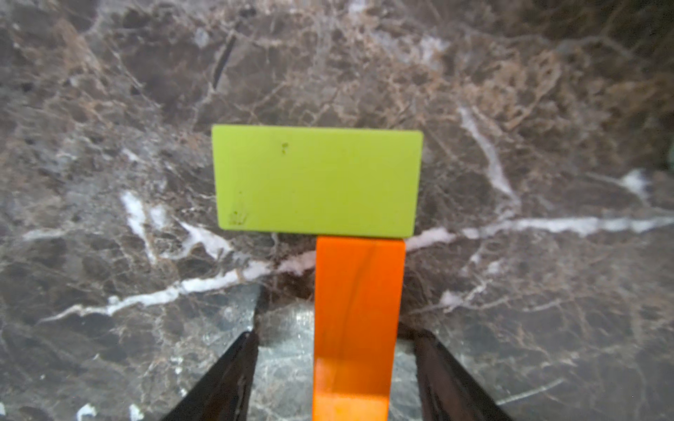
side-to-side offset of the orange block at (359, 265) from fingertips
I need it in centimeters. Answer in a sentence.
For the fingers to line up with the orange block at (359, 265), the hand should shift 0.7 centimetres to the right.
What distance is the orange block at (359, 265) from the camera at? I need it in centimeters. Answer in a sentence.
The picture puts the orange block at (359, 265) at a depth of 7.3 centimetres.
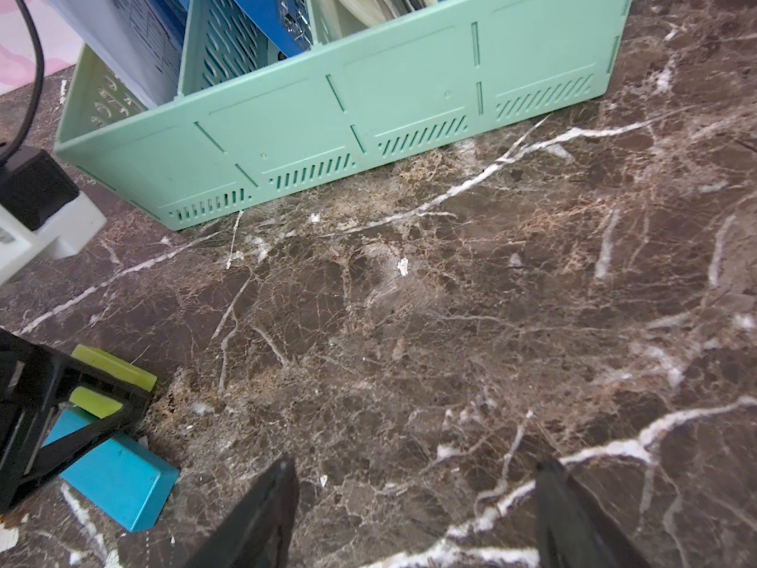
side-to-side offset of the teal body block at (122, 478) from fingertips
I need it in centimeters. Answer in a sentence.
For the fingers to line up with the teal body block at (122, 478), the hand should shift 16.4 centimetres to the left.
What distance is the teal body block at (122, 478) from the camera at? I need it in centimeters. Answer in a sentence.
The picture puts the teal body block at (122, 478) at a depth of 21.1 centimetres.
